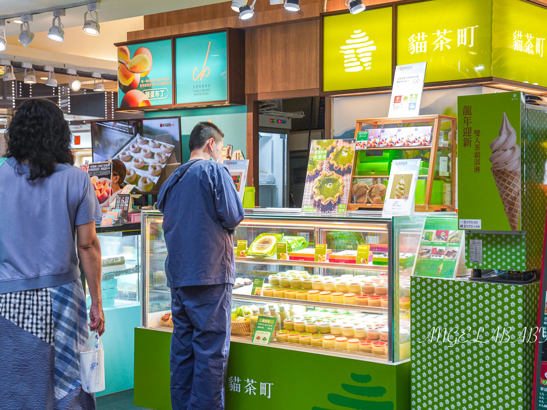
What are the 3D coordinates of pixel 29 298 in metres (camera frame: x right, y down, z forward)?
(-1.09, 0.41, 2.53)

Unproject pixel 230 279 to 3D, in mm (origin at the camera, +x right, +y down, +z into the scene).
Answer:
(-269, 469, 3607)

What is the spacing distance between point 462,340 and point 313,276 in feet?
4.41

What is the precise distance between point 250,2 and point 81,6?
2.03 metres

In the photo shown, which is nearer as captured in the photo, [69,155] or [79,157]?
[69,155]

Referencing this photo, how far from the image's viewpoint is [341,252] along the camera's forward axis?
12.4 ft

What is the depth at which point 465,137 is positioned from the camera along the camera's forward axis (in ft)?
9.27

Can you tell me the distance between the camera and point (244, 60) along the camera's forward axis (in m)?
6.67

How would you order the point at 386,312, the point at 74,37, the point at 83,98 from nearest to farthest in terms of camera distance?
the point at 386,312 → the point at 74,37 → the point at 83,98

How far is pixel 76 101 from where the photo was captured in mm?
11961

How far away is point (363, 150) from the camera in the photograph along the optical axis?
4.96m

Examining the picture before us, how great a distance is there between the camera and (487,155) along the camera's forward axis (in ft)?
9.08

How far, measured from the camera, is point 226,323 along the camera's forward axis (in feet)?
11.8

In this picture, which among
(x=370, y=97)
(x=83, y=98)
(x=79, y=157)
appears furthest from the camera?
(x=79, y=157)

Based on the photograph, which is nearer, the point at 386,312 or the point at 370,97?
the point at 386,312

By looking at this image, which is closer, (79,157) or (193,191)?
(193,191)

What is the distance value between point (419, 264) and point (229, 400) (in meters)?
1.62

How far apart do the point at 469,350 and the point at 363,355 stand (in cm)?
72

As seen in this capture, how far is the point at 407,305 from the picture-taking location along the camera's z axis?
3.40 m

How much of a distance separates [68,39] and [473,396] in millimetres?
9140

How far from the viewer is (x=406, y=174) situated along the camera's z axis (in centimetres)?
374

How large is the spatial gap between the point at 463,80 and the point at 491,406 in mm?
3082

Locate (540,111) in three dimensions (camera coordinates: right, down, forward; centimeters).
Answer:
(132, -46, 283)
